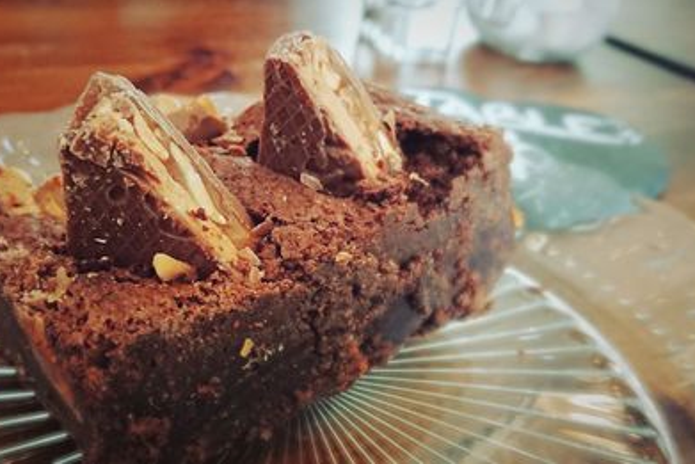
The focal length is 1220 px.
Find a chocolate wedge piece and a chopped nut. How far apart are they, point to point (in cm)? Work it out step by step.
Chocolate wedge piece: at (143, 189), depth: about 18.6 cm
Chopped nut: at (192, 116), depth: about 22.2 cm
Difference in the image plane: about 1.4 cm
Depth difference = 22.2 - 18.6 = 3.6 cm
Total distance = sqrt(difference in the image plane^2 + depth difference^2) = sqrt(1.4^2 + 3.6^2) = 3.9 cm
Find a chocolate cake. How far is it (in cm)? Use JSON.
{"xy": [231, 296], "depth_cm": 18.8}
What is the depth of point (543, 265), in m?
0.272
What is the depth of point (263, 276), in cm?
19.3
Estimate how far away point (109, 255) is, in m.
0.192
